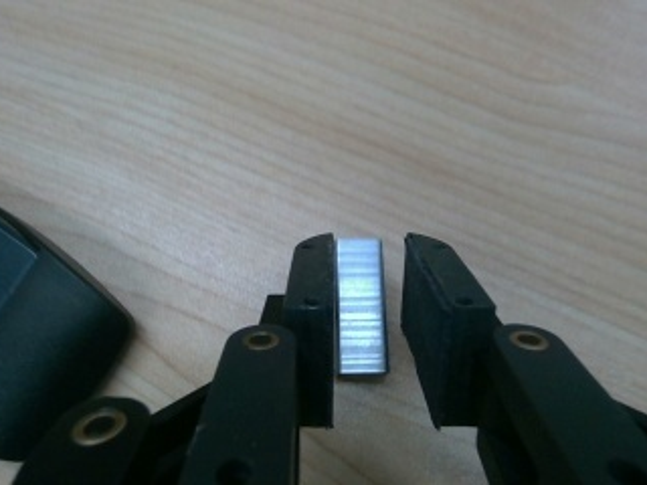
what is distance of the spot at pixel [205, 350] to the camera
around 11.7 cm
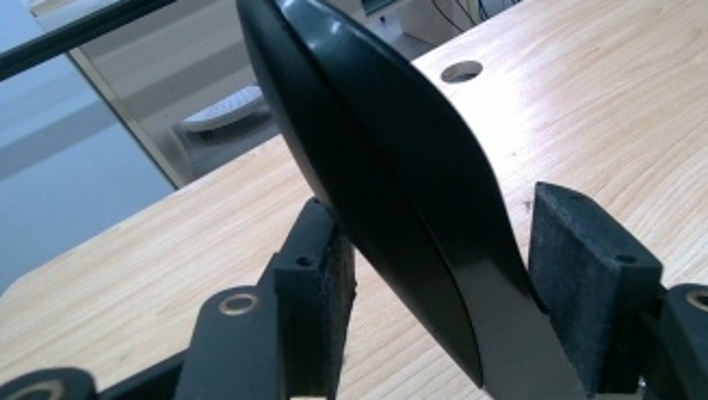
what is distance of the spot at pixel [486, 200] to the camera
around 7.3 cm
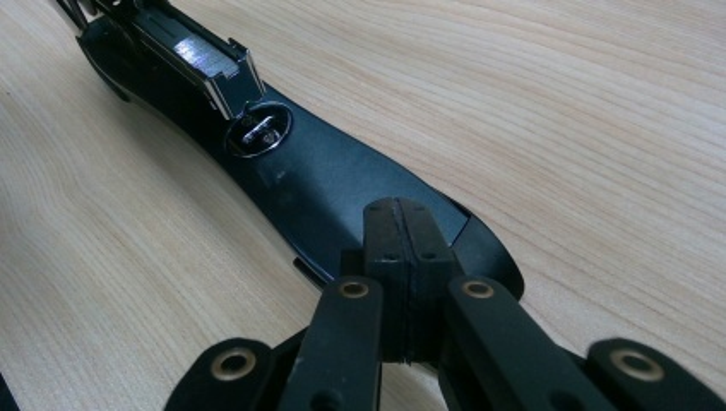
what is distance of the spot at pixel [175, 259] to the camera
around 13.8 cm
